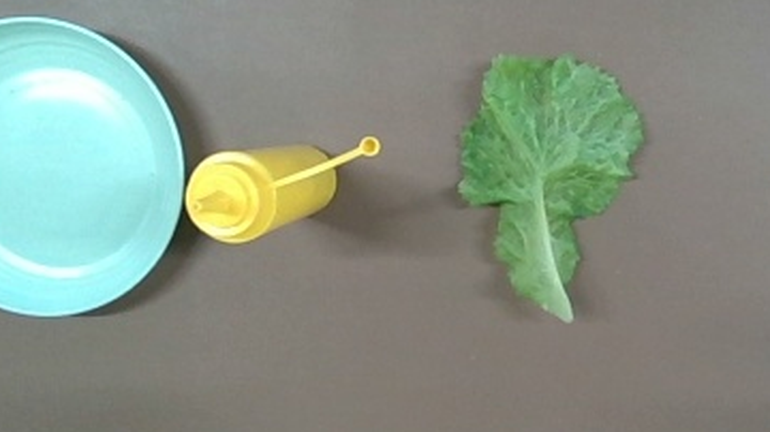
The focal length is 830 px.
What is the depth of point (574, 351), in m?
0.573
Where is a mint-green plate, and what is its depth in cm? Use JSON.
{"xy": [35, 167], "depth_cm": 56.4}
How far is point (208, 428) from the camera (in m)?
0.590
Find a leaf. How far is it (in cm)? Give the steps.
Position in the image: (548, 150)
Edge pixels: (501, 262), (584, 63)
Size in pixels = sqrt((584 - 501)**2 + (262 - 63)**2) = 216 px
True size ~ 14.1 cm
Distance from the camera = focal length * true size / size in pixels = 830 * 14.1 / 216 = 54.2 cm
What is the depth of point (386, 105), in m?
0.557
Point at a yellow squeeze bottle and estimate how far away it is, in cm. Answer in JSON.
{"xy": [259, 191], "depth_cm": 41.7}
